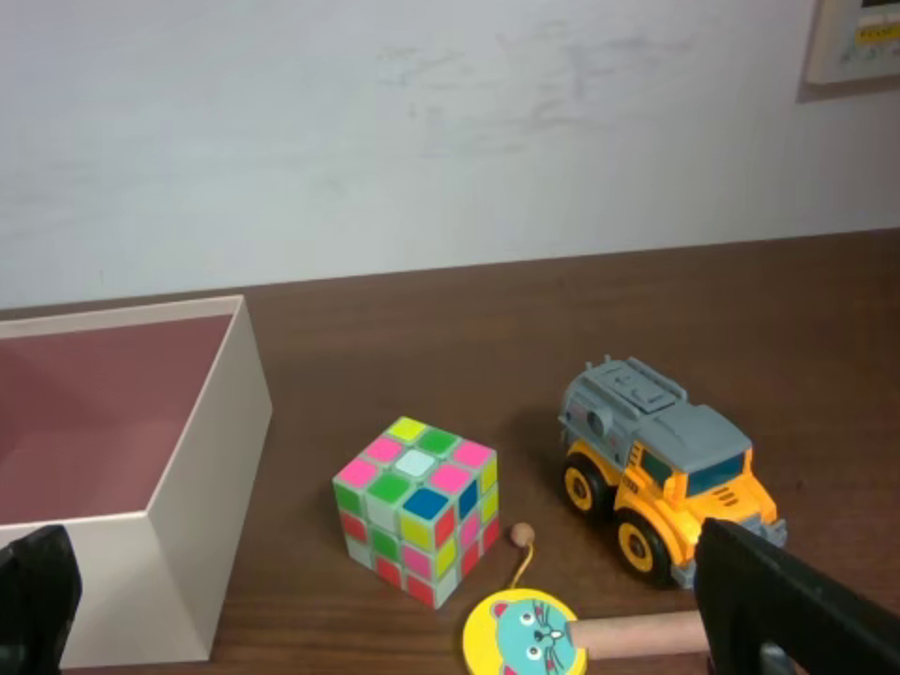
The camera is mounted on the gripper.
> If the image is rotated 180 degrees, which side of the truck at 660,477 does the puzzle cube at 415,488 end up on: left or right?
Right.
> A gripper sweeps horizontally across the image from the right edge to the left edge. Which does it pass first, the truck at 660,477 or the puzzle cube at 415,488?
The truck.
